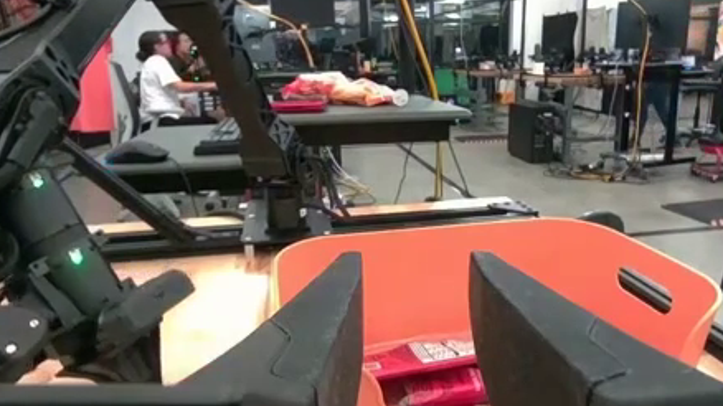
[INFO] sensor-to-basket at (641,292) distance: 381 mm
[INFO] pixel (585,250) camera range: 433 mm
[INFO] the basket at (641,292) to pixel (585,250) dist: 61 mm
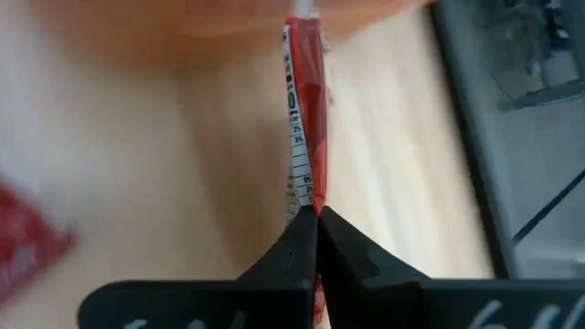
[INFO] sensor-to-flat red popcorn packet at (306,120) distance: 107 mm
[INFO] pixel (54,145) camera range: 139 mm
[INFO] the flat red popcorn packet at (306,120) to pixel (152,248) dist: 109 mm
